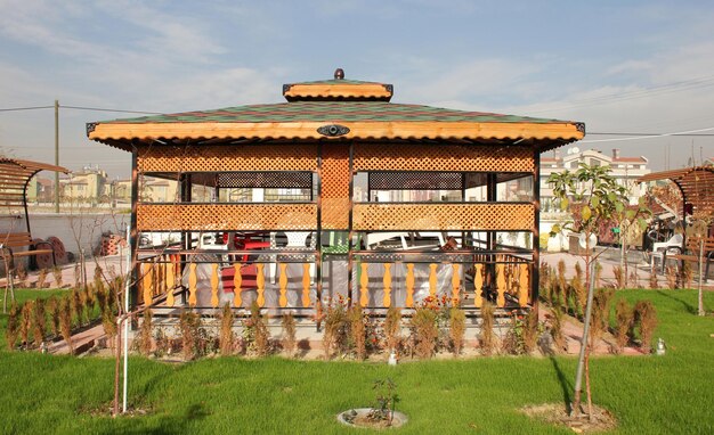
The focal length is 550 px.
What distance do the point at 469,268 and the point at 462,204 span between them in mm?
4454

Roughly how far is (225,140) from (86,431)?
435 cm

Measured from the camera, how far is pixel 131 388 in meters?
5.08

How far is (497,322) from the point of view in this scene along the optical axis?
7934mm

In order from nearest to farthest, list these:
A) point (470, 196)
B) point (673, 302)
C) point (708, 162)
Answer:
point (673, 302), point (708, 162), point (470, 196)

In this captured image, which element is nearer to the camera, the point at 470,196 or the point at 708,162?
the point at 708,162

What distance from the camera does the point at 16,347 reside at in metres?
6.53

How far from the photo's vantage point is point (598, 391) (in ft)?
16.8

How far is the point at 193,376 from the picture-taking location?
18.0ft

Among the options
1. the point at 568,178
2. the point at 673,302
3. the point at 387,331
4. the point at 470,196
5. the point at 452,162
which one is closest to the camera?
the point at 568,178

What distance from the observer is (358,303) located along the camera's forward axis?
22.2 feet

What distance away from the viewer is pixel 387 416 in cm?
438

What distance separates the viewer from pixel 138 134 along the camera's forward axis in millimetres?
7219

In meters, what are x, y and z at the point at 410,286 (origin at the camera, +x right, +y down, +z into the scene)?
(0.77, 1.00, 7.92)

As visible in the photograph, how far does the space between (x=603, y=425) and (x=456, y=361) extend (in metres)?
1.98

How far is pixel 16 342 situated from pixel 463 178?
8.20 meters

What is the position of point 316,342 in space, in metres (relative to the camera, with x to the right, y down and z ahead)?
(-0.51, 1.57, 6.88)

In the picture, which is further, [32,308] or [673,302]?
[673,302]

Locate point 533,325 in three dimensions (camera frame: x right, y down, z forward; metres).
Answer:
(2.09, 1.28, 6.49)

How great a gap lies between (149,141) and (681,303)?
31.7 ft

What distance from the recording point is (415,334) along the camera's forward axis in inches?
251

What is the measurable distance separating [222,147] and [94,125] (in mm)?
1674

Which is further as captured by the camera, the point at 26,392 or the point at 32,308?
the point at 32,308
